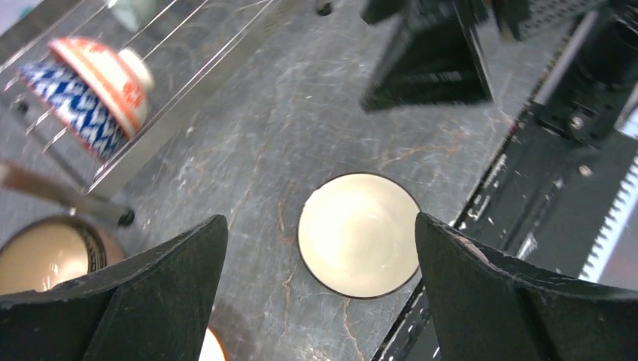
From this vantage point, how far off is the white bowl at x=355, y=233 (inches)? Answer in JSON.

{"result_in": 12.5}

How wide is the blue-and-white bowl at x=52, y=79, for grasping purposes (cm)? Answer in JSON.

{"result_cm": 4.0}

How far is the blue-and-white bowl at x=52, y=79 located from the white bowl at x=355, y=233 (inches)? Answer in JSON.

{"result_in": 12.4}

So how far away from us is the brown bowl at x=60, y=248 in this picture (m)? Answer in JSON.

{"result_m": 0.329}

